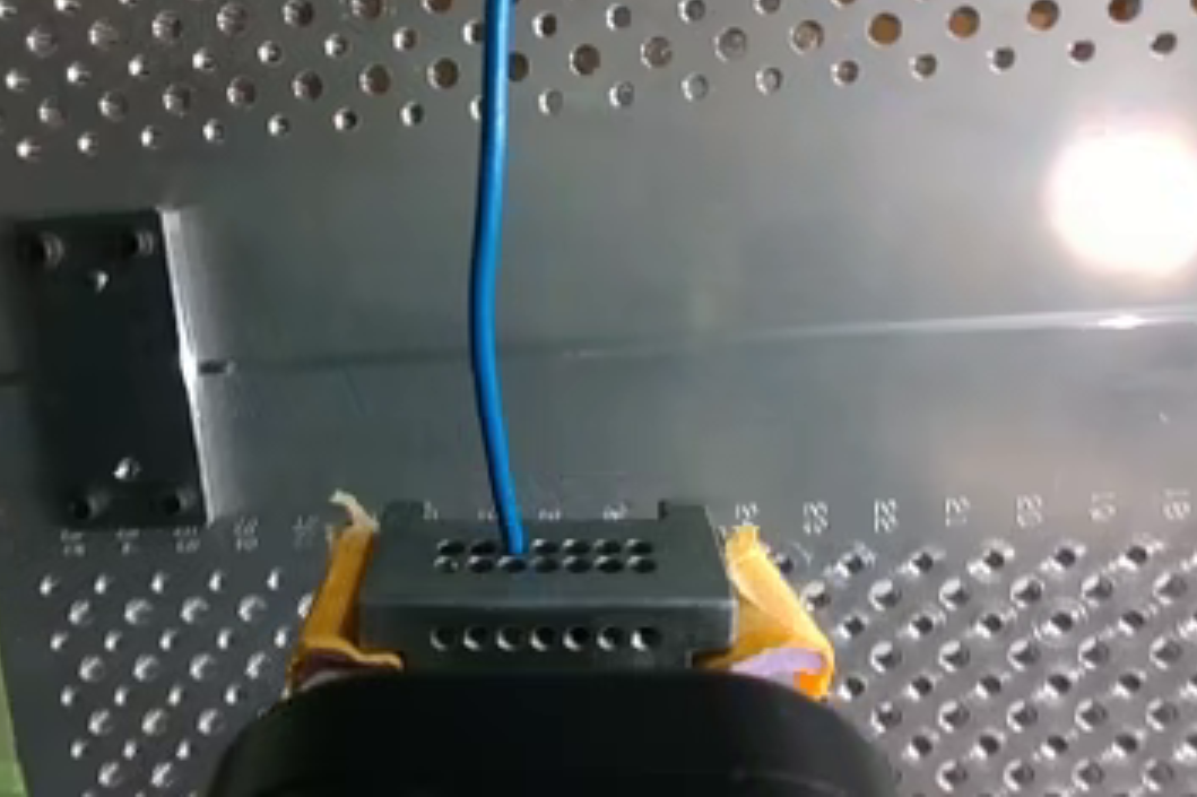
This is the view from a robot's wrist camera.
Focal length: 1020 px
Q: Whats the length of the black plate
A: Approximately 0.097 metres.
Q: Tell me how far into the scene the black plate sits, measured from the camera.
A: Approximately 0.321 metres.
